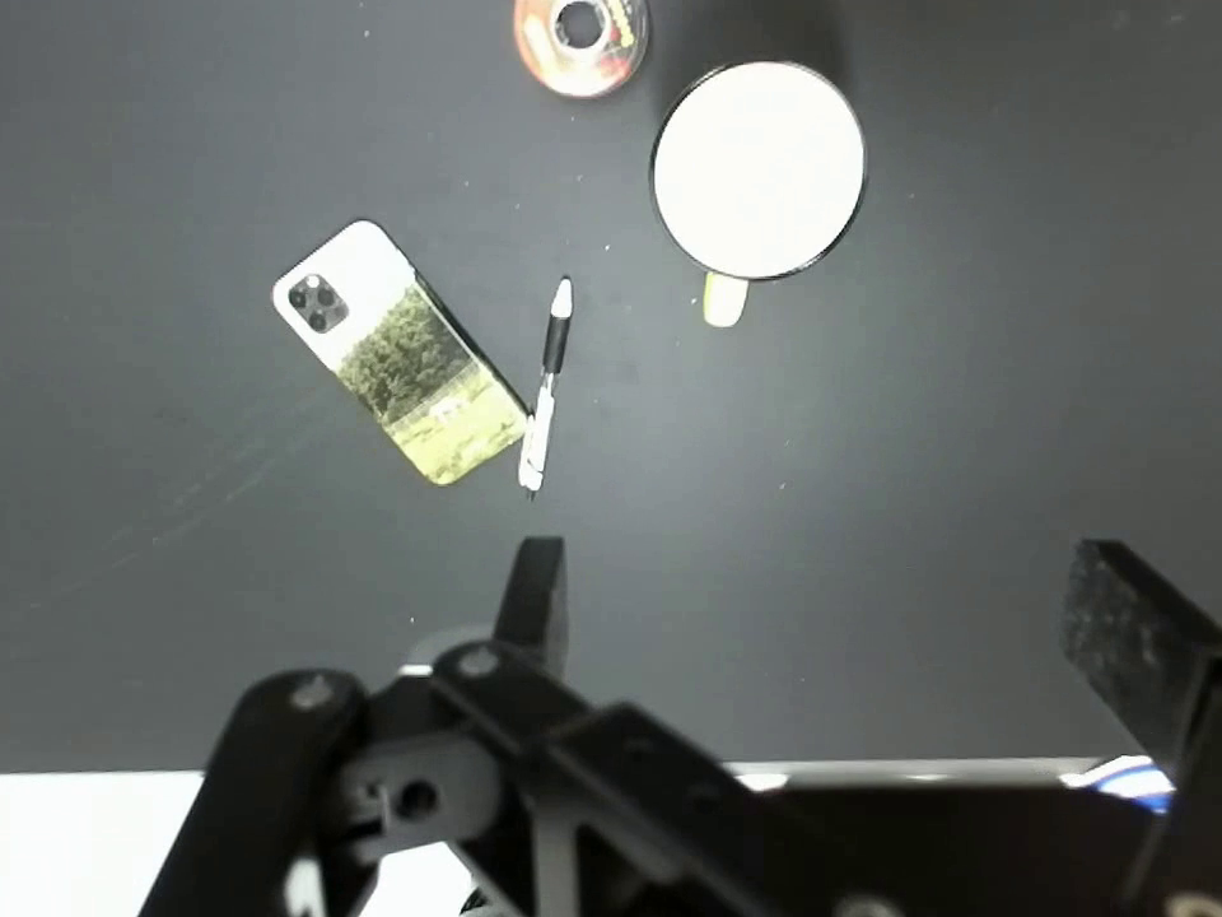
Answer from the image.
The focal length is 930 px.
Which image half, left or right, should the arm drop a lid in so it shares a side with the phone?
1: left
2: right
1
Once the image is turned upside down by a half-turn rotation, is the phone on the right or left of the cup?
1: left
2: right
2
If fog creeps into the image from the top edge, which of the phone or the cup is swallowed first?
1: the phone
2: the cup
2
